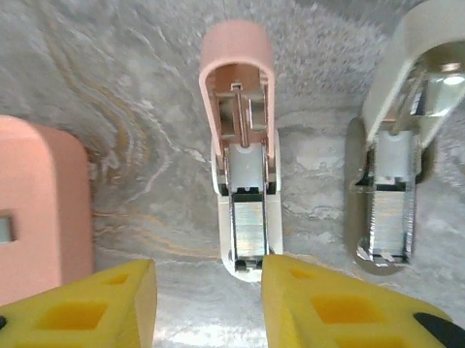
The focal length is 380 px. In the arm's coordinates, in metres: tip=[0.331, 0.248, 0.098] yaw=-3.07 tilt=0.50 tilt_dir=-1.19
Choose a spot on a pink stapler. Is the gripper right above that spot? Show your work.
Pink stapler: at (240, 180)
Going straight down, the gripper lands at: (234, 222)
Gap right in the picture ≈ 0.003 m
Gap up in the picture ≈ 0.017 m
Picture right, in the arm's axes = (cos(yaw), sin(yaw)) = (cos(-3.07), sin(-3.07)) = (-0.997, -0.072)
Picture up, in the arm's axes = (-sin(yaw), cos(yaw)) = (0.072, -0.997)
Move = gap right × picture right + gap up × picture up = 0.003 × (-0.997, -0.072) + 0.017 × (0.072, -0.997) = (-0.002, -0.017) m
Goal = tip + move = (0.331, 0.248) + (-0.002, -0.017) = (0.329, 0.231) m
Length of the move = √((-0.002)² + (-0.017)²) = 0.017 m
Lined up (within 0.02 m)? 0.017 < 0.02, so yes
